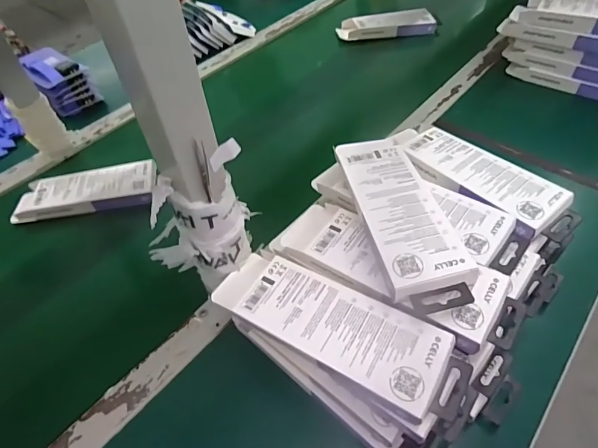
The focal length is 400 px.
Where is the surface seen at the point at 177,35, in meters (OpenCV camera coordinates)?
(-0.072, -0.111, 0.234)

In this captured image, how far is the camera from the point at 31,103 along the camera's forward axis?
588 mm

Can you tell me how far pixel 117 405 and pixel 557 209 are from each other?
48.1 cm

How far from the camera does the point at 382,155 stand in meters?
0.423

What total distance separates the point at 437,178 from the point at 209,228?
0.856ft

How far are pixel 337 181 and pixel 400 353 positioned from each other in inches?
7.79

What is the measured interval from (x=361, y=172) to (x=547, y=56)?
51.0 centimetres

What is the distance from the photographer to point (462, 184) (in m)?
0.428

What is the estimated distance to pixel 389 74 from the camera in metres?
1.012

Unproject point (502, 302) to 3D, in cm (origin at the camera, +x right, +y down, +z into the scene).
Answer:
(17.1, 6.6, 33.5)

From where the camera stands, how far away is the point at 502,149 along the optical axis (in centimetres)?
61.1

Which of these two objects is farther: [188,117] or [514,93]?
[514,93]

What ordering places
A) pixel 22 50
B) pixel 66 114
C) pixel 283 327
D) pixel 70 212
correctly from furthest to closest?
1. pixel 22 50
2. pixel 66 114
3. pixel 70 212
4. pixel 283 327

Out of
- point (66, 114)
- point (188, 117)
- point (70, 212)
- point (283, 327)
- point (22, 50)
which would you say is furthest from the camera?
point (22, 50)

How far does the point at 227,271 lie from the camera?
1.287 feet

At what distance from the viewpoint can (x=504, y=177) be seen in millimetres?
427

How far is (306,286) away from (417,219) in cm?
11.8

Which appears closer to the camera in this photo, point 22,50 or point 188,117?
point 188,117

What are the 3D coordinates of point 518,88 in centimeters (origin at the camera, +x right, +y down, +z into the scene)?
(40.9, -25.3, 74.5)

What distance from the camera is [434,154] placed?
460 mm

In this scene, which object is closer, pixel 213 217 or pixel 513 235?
pixel 213 217

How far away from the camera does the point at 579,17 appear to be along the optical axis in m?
0.609

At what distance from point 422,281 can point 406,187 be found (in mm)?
107
